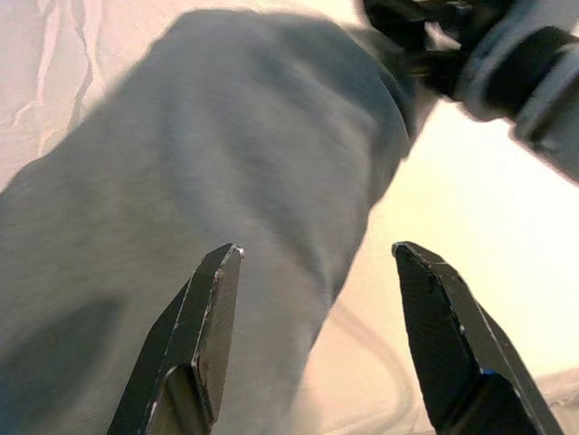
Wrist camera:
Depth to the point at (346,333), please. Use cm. Its depth is about 29.4 cm.
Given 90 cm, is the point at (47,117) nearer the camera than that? Yes
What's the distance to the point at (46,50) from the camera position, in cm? Roughly 46.0 cm.
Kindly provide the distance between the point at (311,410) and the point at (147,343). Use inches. Best guess: 8.6 in.
